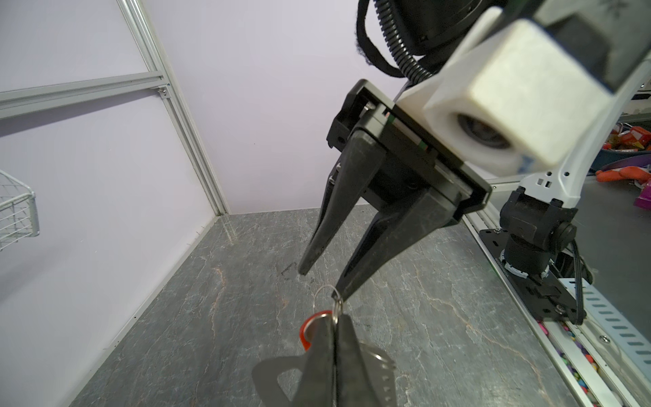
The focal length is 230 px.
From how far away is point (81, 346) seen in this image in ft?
1.308

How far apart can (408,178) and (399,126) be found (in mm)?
29

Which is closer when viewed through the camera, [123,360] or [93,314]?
[123,360]

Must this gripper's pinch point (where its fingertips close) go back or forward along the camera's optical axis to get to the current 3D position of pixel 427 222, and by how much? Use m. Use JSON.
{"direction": "forward", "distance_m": 0.032}

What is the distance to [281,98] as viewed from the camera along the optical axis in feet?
2.004

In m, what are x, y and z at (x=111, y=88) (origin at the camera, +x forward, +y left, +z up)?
(0.456, 0.436, 0.210)

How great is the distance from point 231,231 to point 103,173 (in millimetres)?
299

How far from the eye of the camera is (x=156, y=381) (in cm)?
36.0

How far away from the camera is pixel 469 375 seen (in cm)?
30.8

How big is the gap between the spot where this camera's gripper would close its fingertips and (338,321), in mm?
11

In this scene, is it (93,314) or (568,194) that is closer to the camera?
(568,194)

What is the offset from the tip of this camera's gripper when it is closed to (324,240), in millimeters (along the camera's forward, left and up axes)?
(36, 2, 30)

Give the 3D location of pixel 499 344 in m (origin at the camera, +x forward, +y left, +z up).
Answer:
(0.332, -0.247, -0.195)

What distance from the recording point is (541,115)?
53 mm

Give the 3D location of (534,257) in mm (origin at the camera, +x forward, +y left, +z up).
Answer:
(381, -341, -88)

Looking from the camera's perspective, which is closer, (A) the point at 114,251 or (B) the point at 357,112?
(B) the point at 357,112

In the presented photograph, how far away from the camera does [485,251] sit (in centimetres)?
47.3

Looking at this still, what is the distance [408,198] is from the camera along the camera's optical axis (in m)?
0.143

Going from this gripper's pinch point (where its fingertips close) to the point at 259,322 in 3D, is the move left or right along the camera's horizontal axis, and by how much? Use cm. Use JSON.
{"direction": "left", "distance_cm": 12.7}

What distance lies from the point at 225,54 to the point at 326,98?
0.271m

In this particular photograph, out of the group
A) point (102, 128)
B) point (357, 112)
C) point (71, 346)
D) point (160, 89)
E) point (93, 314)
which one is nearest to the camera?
point (357, 112)

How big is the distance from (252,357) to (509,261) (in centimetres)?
47.2

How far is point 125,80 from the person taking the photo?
0.479 m

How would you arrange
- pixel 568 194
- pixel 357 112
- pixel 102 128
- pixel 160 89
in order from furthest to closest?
pixel 160 89 → pixel 102 128 → pixel 568 194 → pixel 357 112

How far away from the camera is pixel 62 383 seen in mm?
367

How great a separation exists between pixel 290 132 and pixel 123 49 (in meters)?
0.401

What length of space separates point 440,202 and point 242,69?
62.7cm
